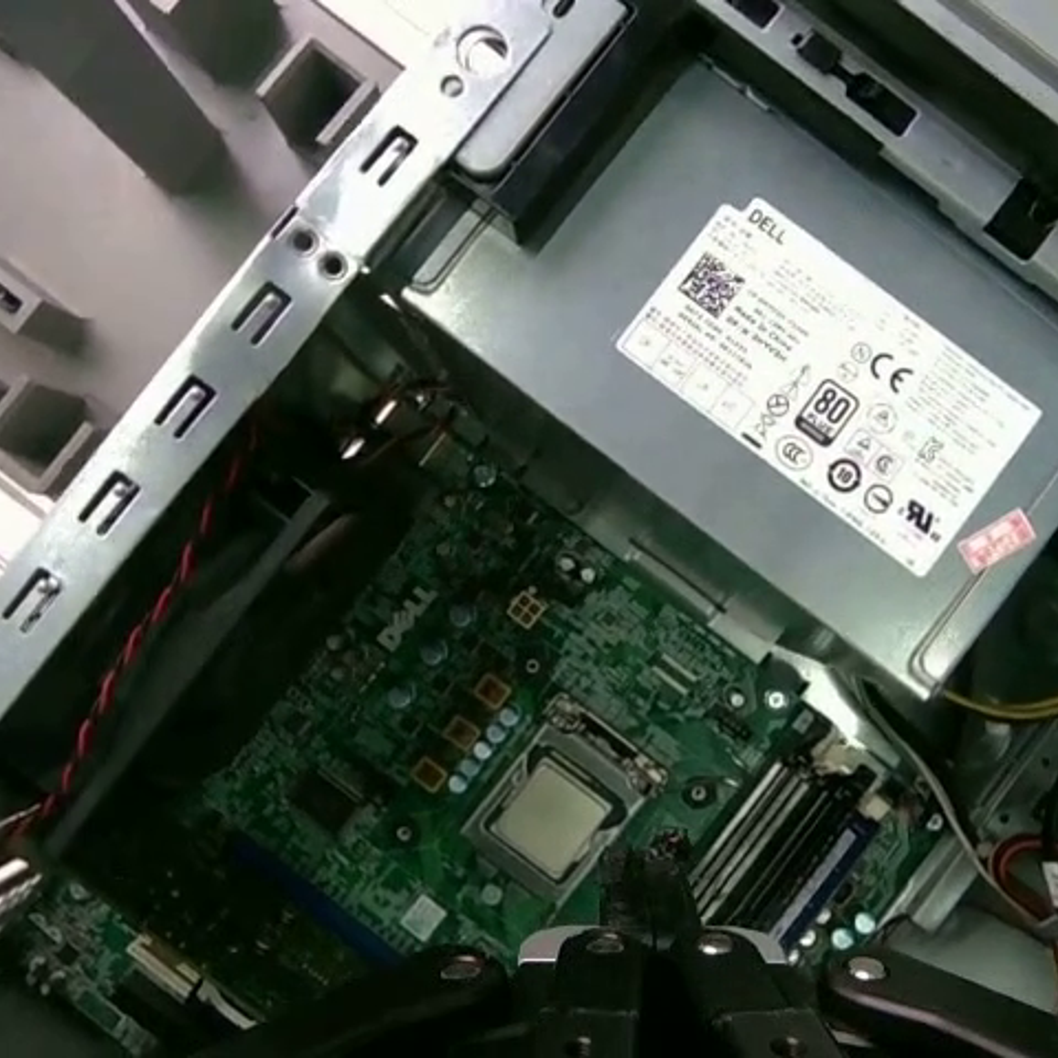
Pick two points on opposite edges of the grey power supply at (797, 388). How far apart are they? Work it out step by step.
True span ≈ 11.5 cm
Edge pixels: (568, 218), (1026, 558)
Apparent span = sqrt((1026 - 568)^2 + (558 - 218)^2) = 570 px
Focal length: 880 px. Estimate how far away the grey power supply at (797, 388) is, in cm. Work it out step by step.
Distance from the camera = focal length * true span / apparent span = 880 * 11.5 / 570 = 17.8 cm
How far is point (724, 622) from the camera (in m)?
0.321
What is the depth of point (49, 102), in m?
0.327
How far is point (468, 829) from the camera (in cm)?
30.6
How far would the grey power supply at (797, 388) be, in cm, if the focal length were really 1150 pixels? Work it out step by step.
Distance from the camera = focal length * true span / apparent span = 1150 * 11.5 / 570 = 23.2 cm
